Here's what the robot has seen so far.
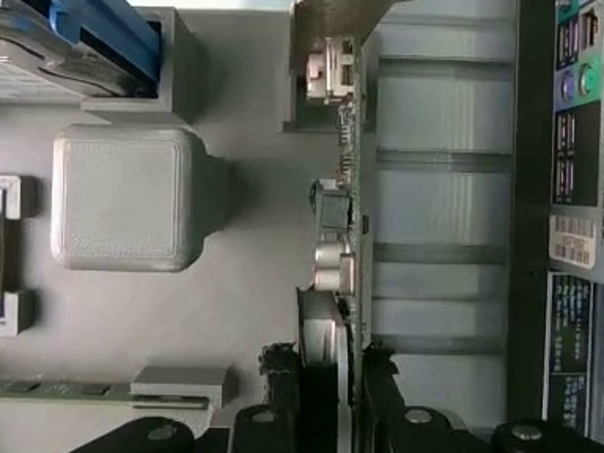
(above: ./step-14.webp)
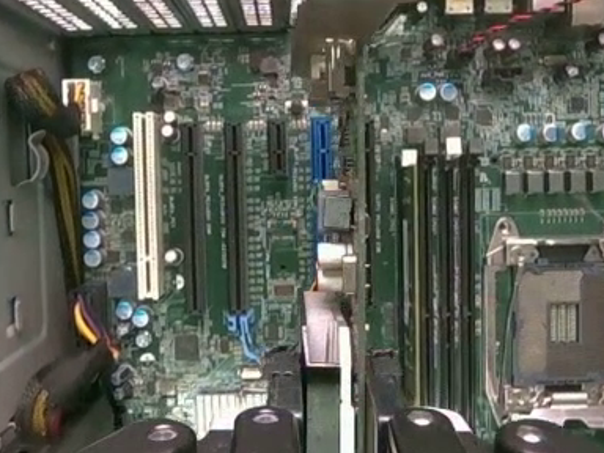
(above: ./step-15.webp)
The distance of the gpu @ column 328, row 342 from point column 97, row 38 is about 216mm.
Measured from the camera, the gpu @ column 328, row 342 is 143mm away.
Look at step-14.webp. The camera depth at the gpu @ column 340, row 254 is 154mm.
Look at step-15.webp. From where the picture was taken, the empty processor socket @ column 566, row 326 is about 308mm away.
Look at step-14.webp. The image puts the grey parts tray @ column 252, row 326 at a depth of 262mm.
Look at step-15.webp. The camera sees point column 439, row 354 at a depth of 306mm.
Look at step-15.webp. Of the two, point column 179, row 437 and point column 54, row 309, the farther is point column 54, row 309.
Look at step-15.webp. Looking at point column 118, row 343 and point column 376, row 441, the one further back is point column 118, row 343.
